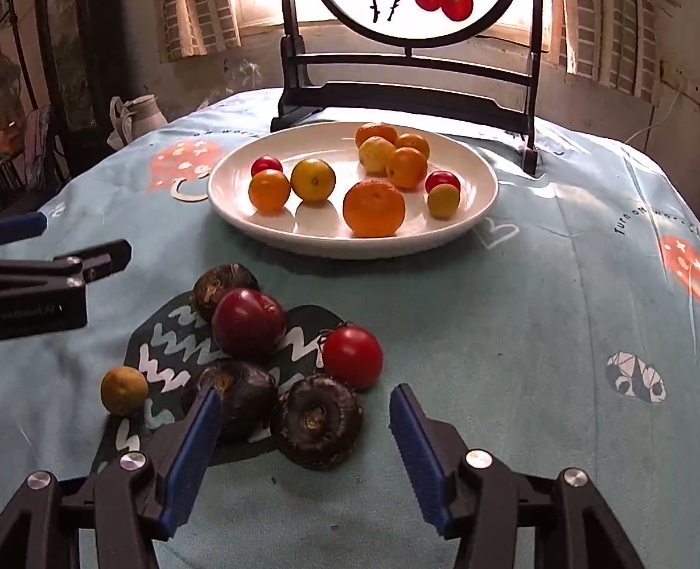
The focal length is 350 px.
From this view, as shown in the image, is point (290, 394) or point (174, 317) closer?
point (290, 394)

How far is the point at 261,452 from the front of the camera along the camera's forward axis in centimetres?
14.8

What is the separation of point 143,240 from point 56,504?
0.896ft

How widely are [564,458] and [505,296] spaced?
113mm

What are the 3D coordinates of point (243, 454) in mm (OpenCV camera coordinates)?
(-49, 81, 146)

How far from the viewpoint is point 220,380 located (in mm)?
156

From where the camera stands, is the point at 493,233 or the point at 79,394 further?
the point at 493,233

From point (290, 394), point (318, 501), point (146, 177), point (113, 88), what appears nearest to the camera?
point (318, 501)

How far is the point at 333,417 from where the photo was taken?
142 millimetres

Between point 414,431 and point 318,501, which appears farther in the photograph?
point 318,501

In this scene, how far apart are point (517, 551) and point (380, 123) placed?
0.38 m

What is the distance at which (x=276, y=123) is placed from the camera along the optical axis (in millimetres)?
453

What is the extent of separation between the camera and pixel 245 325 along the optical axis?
0.556 ft

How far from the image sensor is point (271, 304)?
18.3 cm

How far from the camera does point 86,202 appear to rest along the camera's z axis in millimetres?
324

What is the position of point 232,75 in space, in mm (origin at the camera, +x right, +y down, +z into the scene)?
(-379, -726, 1001)

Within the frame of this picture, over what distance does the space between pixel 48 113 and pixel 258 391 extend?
2.04 m

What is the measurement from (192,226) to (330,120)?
30.1 cm

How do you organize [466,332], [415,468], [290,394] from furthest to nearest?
1. [466,332]
2. [290,394]
3. [415,468]

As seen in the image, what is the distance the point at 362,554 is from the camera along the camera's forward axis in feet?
0.36

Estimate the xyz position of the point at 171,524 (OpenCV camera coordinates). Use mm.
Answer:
(-37, 51, 54)

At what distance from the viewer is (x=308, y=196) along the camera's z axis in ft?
0.91

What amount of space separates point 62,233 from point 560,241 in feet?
1.62
